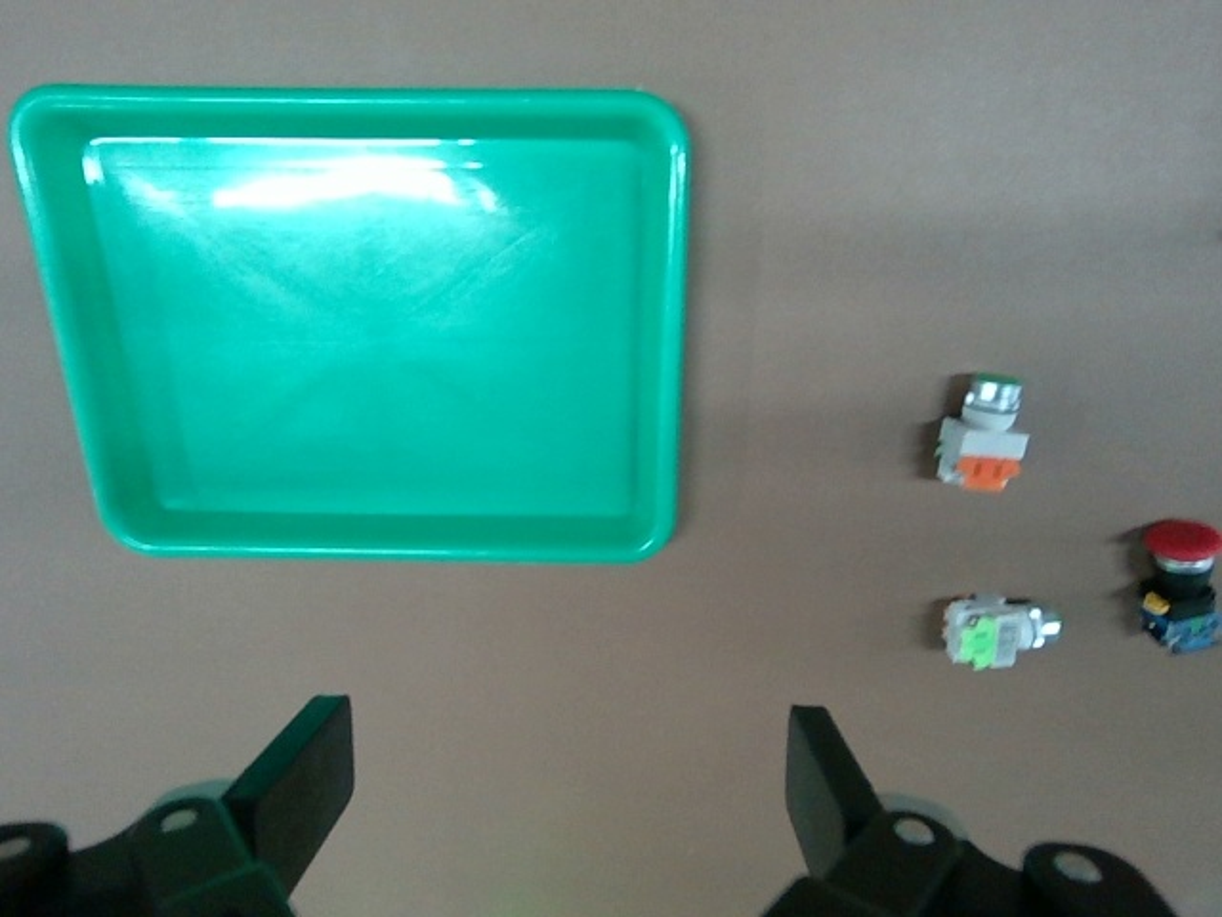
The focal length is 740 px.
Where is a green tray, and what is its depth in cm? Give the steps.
Location: (367, 323)
Edges: (53, 321), (681, 326)
Apparent size = sqrt((681 - 53)^2 + (326 - 321)^2) = 628 px
Physical size ≈ 33.5 cm
Distance = focal length * physical size / apparent size = 740 * 33.5 / 628 = 39.5 cm
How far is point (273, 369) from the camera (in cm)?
42.4
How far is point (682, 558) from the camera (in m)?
0.466
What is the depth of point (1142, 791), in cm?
53.0
